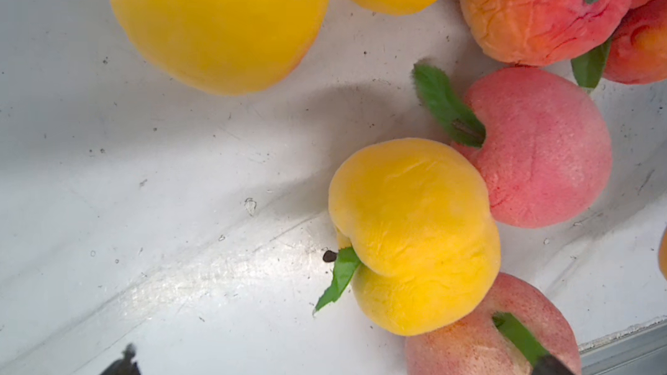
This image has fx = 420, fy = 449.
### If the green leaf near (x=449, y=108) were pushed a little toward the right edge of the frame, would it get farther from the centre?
yes

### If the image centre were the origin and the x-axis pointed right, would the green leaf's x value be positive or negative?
positive

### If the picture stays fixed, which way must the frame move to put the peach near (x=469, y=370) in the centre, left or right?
right

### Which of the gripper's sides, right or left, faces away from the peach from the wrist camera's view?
left

